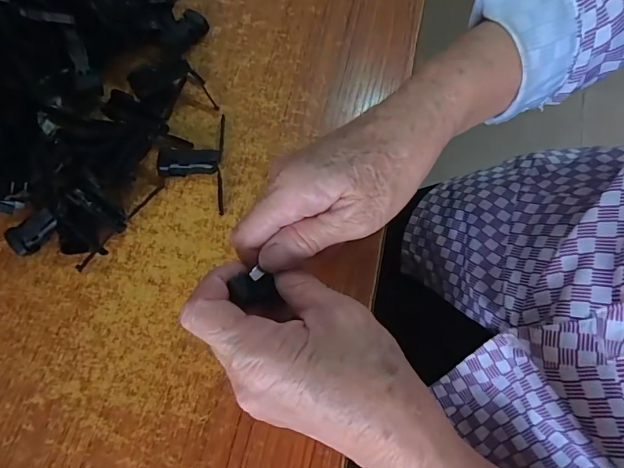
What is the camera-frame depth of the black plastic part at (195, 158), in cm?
31.3
